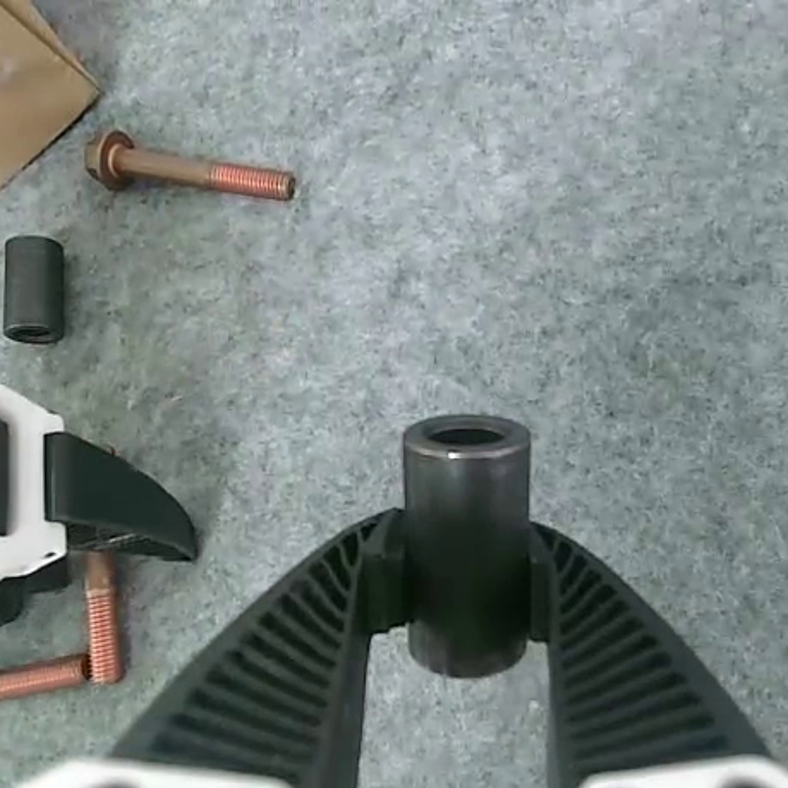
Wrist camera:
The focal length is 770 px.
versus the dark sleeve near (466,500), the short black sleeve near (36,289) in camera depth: farther
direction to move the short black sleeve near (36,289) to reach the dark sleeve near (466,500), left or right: right
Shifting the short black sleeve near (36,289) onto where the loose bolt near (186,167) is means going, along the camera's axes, 4.9 centimeters to the right, 4.3 centimeters up and 0.4 centimeters forward.
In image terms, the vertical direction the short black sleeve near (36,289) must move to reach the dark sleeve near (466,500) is down.
